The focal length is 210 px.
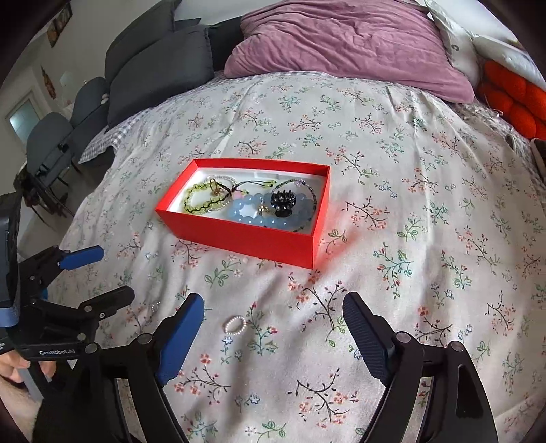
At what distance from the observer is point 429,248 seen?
0.184 m

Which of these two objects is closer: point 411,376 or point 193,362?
point 411,376

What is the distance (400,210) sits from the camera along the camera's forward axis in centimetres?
21.3

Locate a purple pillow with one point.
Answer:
(345, 44)

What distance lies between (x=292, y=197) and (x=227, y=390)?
188 mm

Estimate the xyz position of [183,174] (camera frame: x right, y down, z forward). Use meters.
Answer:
(-0.114, -0.082, 0.240)

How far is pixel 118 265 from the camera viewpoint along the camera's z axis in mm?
243

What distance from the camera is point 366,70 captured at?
1.293 ft

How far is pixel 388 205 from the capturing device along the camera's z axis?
0.221 meters

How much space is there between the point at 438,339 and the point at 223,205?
254 millimetres

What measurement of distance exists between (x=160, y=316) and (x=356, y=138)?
0.366 meters

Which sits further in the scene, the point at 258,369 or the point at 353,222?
the point at 353,222

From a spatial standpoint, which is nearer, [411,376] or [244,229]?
[411,376]

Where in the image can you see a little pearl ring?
(234, 324)

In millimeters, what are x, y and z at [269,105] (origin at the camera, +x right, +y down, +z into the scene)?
(-10, -269, 358)

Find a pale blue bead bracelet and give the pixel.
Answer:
[252, 212]

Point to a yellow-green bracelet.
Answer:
(201, 200)

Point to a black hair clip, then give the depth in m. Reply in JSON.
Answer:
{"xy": [285, 203], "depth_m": 0.193}

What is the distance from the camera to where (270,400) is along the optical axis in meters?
0.136

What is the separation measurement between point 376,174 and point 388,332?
9.30 inches

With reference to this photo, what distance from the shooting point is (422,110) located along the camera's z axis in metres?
0.275

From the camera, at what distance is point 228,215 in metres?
0.209
